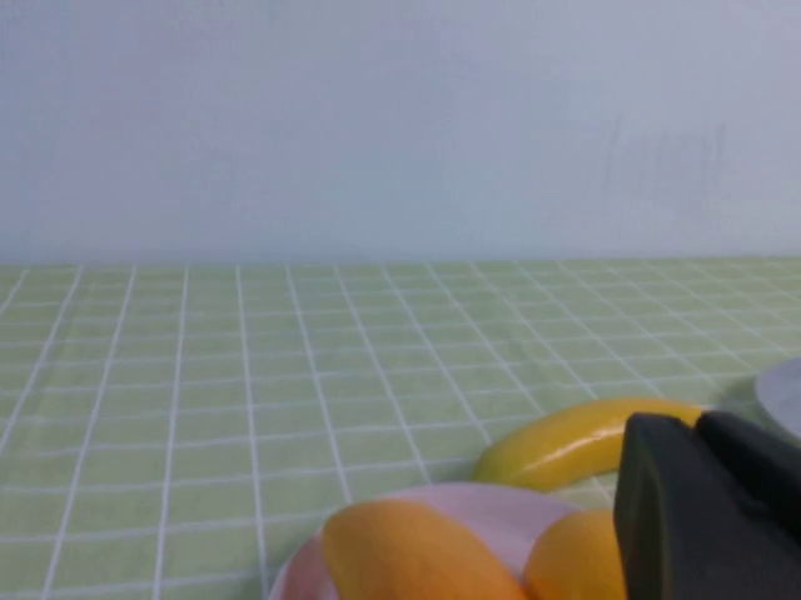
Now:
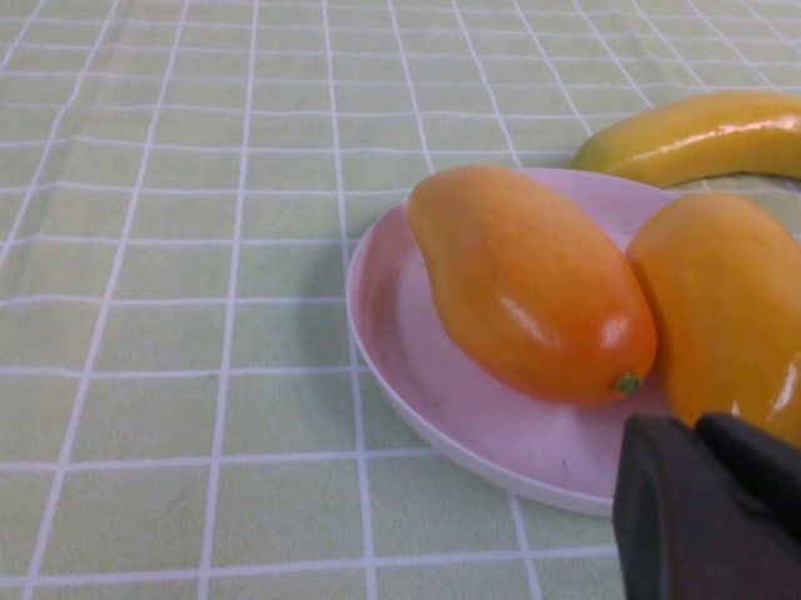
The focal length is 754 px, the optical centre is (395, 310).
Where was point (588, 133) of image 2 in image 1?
[486, 438]
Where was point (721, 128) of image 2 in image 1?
[596, 433]
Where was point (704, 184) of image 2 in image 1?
[593, 480]
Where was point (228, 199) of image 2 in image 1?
[150, 538]
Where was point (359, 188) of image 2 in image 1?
[278, 514]
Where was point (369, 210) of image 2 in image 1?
[287, 538]
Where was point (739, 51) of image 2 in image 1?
[608, 349]
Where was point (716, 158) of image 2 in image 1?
[598, 459]
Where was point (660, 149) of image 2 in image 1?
[546, 458]
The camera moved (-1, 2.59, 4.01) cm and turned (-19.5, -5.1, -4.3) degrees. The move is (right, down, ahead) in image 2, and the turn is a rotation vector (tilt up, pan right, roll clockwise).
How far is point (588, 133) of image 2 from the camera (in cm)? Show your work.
Same point in image 1: (486, 438)
Lens distortion: small
Without the rotation = (486, 438) rotated by (19.5, 5.1, 4.3) degrees = (555, 188)
Parallax in y = 188 - 133 = 55 px
Pixels from centre = 188 - 310 = -122 px
Depth = (focal length * move down - pixels from centre * move ahead) / parallax = (754 * 2.59 - (-122) * 4.01) / 55 = (1952.86 - (-489.22)) / 55 = 2442.08 / 55 = 44.4 cm
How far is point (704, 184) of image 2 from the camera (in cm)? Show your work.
Same point in image 1: (593, 480)
Lens distortion: small
Without the rotation = (593, 480) rotated by (19.5, 5.1, 4.3) degrees = (658, 238)
Parallax in y = 238 - 184 = 54 px
Pixels from centre = 238 - 310 = -72 px
Depth = (focal length * move down - pixels from centre * move ahead) / parallax = (754 * 2.59 - (-72) * 4.01) / 54 = (1952.86 - (-288.72)) / 54 = 2241.58 / 54 = 41.5 cm
